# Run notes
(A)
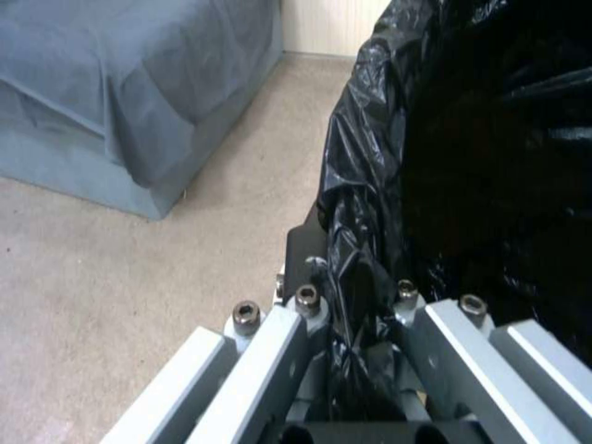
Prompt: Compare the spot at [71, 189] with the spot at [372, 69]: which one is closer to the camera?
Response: The spot at [372, 69]

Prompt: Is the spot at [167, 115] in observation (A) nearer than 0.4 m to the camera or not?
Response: No

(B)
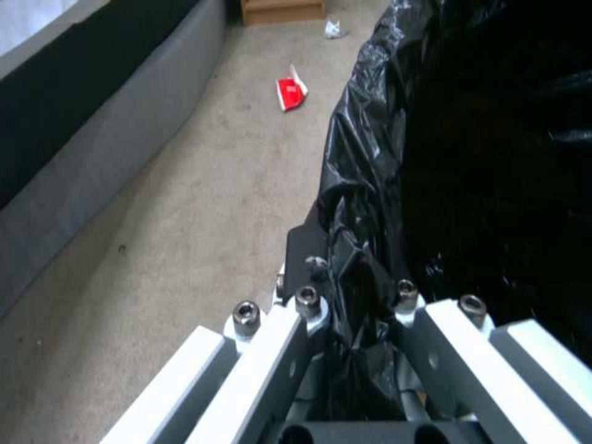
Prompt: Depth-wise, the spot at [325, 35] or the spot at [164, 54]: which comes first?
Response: The spot at [164, 54]

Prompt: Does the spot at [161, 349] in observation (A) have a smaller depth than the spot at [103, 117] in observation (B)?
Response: Yes

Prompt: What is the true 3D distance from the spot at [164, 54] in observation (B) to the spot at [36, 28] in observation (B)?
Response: 0.374 m

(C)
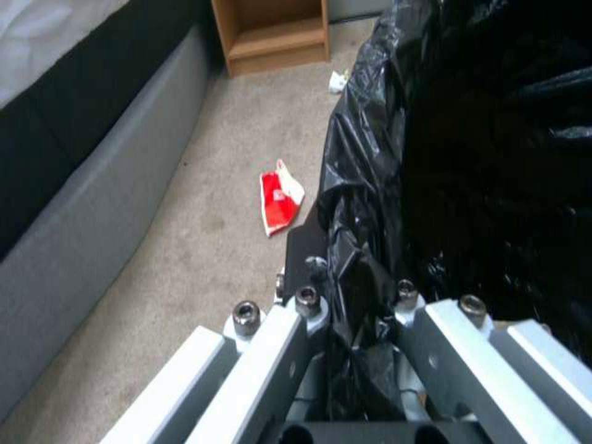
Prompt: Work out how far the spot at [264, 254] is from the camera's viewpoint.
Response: 0.619 m

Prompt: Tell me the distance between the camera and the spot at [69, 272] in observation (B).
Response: 0.635 m

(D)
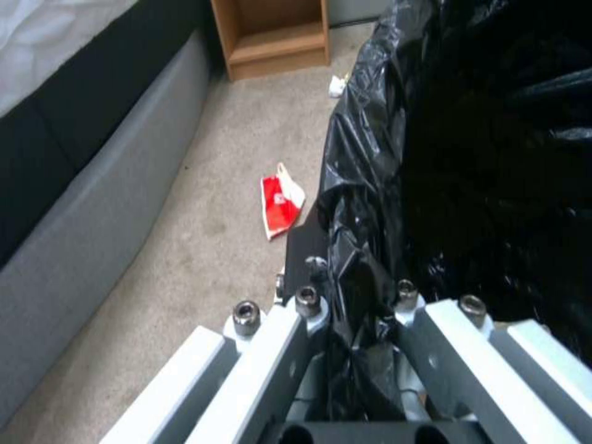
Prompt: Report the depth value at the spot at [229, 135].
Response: 0.937 m

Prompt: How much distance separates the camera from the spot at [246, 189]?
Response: 0.765 m

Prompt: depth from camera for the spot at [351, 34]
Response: 1.236 m

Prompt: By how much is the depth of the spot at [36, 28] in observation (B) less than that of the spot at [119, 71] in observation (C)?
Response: 0.177 m

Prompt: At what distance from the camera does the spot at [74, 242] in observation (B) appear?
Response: 0.683 m

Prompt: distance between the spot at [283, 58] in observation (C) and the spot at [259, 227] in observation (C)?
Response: 0.647 m

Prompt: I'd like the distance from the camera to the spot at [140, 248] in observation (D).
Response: 0.701 m

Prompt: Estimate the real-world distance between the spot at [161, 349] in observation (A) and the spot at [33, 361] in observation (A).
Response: 0.220 m

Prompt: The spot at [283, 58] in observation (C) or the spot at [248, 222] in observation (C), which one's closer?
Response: The spot at [248, 222] in observation (C)

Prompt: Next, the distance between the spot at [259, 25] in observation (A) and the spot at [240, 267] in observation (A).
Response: 0.562 m

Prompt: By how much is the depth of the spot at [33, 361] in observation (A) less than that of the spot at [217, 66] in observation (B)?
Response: 0.681 m

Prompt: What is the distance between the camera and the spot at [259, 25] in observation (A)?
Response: 0.862 m

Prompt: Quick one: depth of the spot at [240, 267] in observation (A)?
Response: 0.588 m

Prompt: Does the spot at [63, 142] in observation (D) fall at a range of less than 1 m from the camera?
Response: Yes

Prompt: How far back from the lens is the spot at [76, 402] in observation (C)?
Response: 0.503 m

